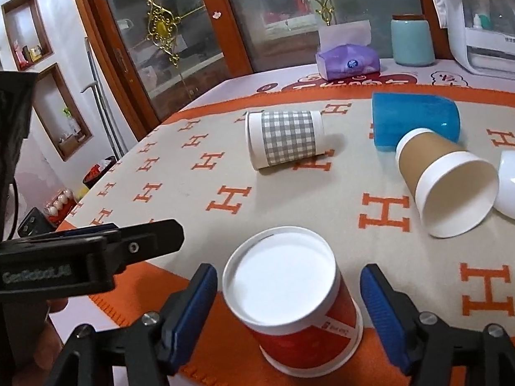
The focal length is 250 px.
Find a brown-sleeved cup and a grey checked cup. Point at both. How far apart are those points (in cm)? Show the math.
Brown-sleeved cup: pixel (445, 184), depth ≈ 16.0 cm
Grey checked cup: pixel (285, 139), depth ≈ 27.1 cm
Offset across the image ≈ 13.0 cm
Depth offset = 27.1 − 16.0 = 11.1 cm
Distance = √(offset across the image² + depth offset²) = √(13.0² + 11.1²) = 17.1 cm
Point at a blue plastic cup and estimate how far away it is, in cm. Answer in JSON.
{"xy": [416, 120], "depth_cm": 24.0}
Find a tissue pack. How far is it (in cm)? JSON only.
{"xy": [347, 60], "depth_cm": 50.0}
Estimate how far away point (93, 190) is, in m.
0.462
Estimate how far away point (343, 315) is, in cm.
11.0
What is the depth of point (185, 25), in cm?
78.7
